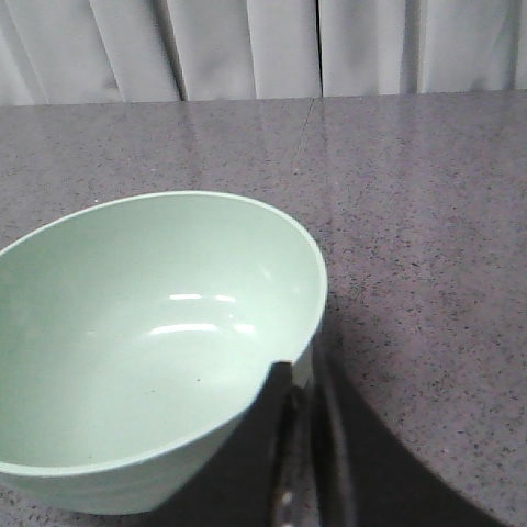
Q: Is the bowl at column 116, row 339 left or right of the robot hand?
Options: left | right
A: left
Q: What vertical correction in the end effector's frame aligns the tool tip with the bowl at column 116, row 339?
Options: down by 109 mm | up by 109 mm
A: down by 109 mm
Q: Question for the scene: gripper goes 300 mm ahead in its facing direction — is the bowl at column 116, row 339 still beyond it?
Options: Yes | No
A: No
